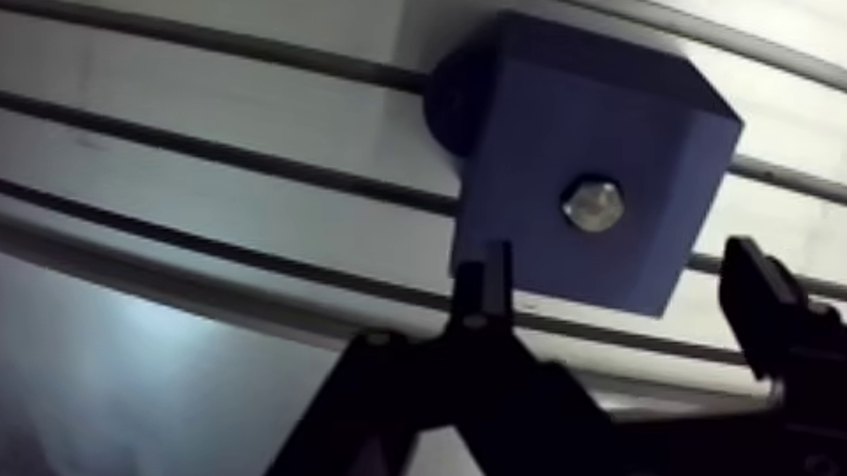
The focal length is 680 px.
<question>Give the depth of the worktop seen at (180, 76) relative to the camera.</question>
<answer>25.9 centimeters.</answer>
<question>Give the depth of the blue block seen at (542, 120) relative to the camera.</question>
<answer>19.4 centimeters.</answer>
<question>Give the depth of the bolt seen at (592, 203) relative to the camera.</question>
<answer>20.3 centimeters.</answer>
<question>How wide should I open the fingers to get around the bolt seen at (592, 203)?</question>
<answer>1.7 centimeters.</answer>
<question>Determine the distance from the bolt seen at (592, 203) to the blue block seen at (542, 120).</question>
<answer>3.0 centimeters.</answer>
